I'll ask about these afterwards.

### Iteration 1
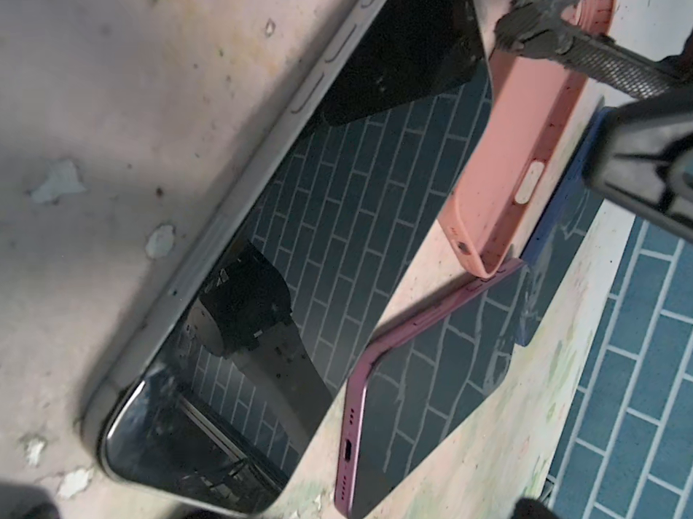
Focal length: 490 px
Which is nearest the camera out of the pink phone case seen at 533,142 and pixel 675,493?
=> the pink phone case seen at 533,142
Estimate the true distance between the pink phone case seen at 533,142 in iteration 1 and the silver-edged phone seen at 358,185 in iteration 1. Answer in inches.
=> 6.1 inches
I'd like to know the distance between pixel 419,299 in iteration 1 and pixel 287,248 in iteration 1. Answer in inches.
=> 3.9 inches

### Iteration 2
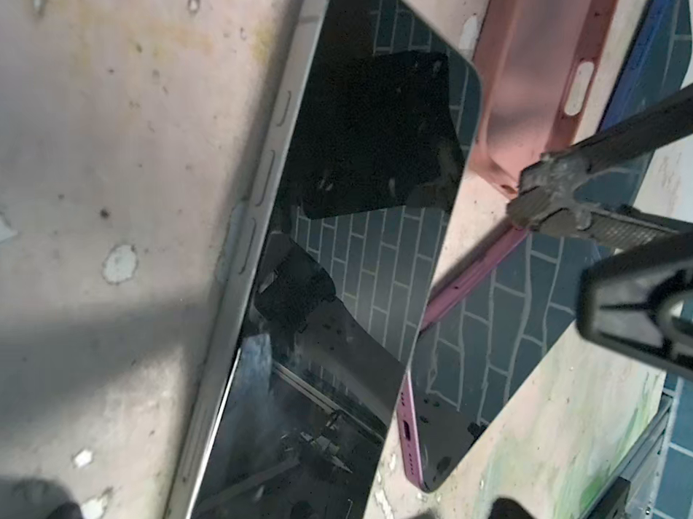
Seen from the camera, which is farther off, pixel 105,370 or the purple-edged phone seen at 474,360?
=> the purple-edged phone seen at 474,360
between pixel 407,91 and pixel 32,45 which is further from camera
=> pixel 407,91
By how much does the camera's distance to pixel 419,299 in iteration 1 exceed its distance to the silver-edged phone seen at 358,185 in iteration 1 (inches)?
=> 2.9 inches
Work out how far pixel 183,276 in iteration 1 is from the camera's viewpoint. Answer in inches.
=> 3.8 inches

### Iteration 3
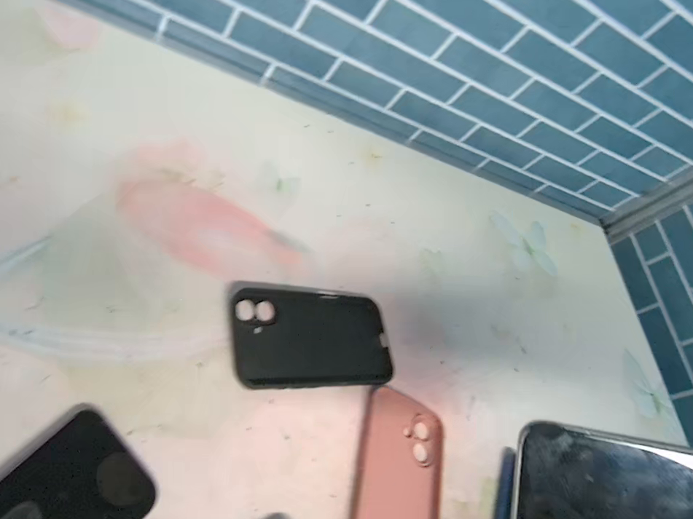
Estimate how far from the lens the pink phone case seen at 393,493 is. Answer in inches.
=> 15.8 inches
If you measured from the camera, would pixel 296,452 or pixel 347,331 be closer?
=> pixel 296,452
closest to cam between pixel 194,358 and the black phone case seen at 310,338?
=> pixel 194,358

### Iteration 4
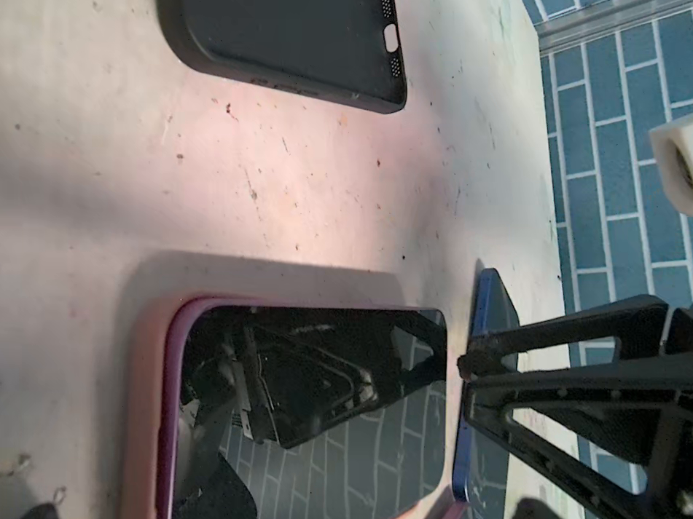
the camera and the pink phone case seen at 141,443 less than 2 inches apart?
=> no
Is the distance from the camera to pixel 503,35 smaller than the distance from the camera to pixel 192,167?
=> no

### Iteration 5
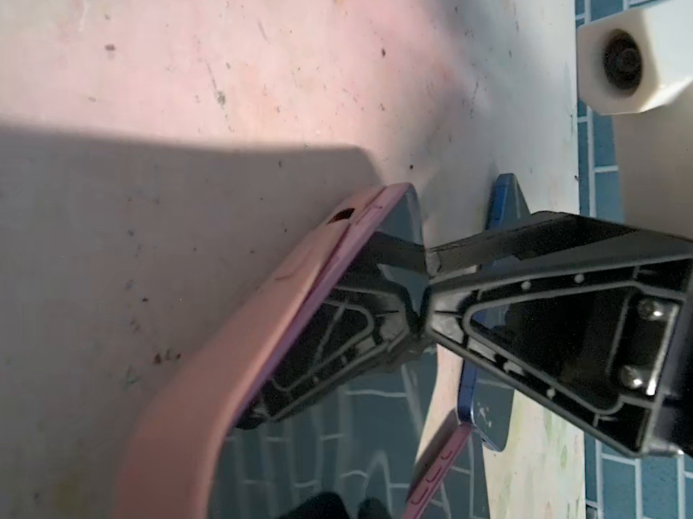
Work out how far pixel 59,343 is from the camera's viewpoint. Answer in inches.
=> 3.3 inches
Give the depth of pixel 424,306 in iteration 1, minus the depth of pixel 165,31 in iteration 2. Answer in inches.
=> 4.8 inches
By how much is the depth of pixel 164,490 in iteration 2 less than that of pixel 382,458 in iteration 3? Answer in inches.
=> 11.9 inches

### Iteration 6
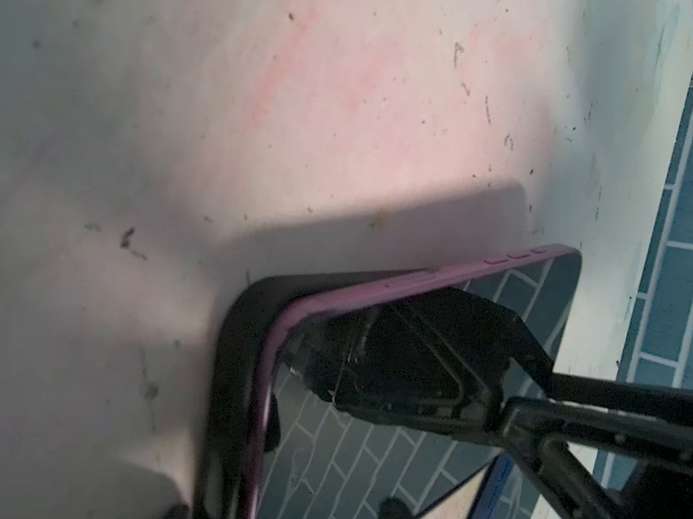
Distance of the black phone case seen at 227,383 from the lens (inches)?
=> 3.7 inches
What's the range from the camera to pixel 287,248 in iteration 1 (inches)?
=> 4.5 inches
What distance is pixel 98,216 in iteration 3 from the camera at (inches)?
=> 13.6 inches
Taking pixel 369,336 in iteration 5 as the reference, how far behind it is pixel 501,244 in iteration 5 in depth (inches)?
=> 1.9 inches
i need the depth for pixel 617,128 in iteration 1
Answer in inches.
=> 3.5 inches
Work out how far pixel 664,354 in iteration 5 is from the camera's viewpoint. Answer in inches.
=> 5.5 inches
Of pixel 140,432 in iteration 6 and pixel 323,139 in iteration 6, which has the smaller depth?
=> pixel 140,432 in iteration 6
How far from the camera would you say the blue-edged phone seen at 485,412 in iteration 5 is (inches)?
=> 10.9 inches
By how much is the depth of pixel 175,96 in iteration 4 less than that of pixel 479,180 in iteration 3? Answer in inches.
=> 22.0 inches
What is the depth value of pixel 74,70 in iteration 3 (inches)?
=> 15.1 inches
